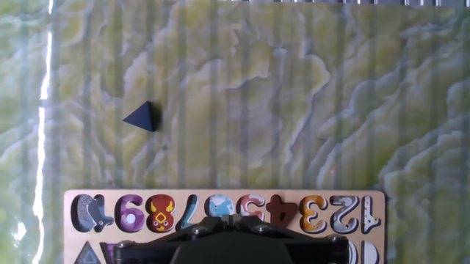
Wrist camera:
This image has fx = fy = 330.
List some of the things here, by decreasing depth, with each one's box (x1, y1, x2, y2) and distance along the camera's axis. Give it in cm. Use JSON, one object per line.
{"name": "wooden number puzzle board", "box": [64, 189, 386, 264], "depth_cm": 42.1}
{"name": "colorful number puzzle piece", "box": [205, 194, 235, 217], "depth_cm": 42.0}
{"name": "colorful number puzzle piece", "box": [146, 194, 175, 233], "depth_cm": 42.0}
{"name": "colorful number puzzle piece", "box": [176, 194, 198, 231], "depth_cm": 42.0}
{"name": "colorful number puzzle piece", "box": [236, 194, 265, 221], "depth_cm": 42.0}
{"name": "colorful number puzzle piece", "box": [361, 196, 381, 234], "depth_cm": 42.0}
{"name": "colorful number puzzle piece", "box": [330, 196, 359, 235], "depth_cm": 41.9}
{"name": "colorful number puzzle piece", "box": [266, 194, 297, 228], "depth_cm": 41.8}
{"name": "dark blue triangle block", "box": [123, 101, 161, 132], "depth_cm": 40.7}

